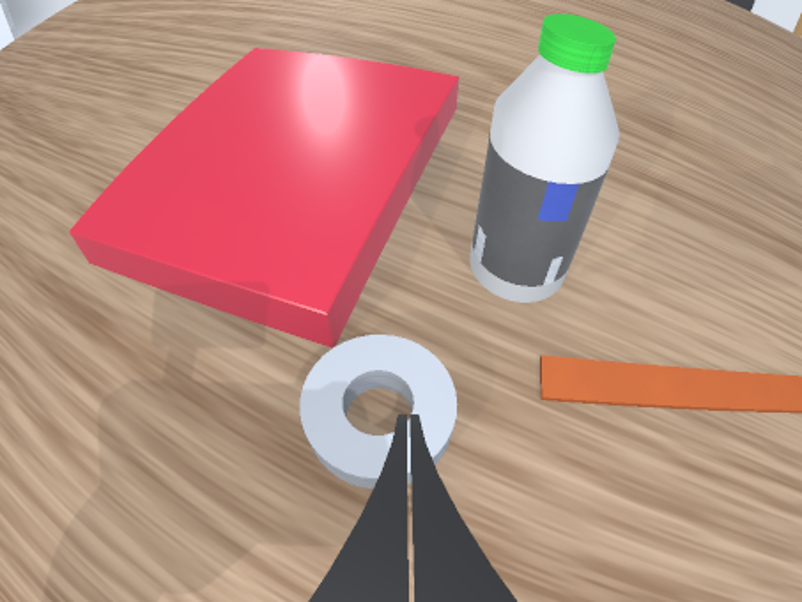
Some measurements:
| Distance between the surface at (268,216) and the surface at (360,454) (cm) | 13.9 |
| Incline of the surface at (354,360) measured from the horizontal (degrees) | 0 |
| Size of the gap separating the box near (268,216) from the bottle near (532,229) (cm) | 4.9 |
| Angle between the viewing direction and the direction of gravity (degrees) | 35 |
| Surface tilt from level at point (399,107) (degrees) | 0 |
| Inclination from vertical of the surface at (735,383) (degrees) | 90 |
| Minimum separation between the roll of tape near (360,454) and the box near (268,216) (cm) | 1.0 |
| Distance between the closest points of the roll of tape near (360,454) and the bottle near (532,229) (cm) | 6.1 |
